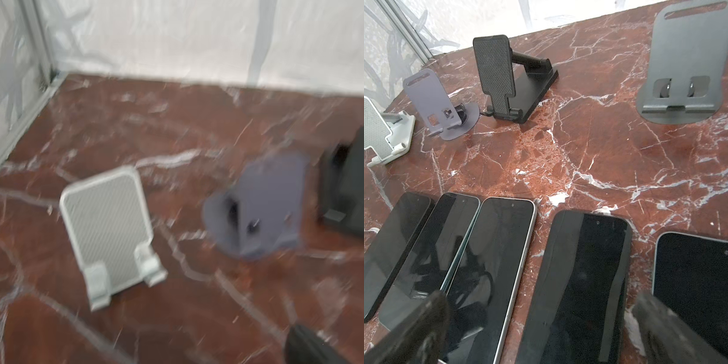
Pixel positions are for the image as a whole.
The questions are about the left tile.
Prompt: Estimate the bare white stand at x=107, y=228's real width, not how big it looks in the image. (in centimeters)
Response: 6.8

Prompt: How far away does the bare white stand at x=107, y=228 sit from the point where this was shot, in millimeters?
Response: 246

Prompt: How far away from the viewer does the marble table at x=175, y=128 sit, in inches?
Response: 17.0

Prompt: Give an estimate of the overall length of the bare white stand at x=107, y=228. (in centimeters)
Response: 9.8

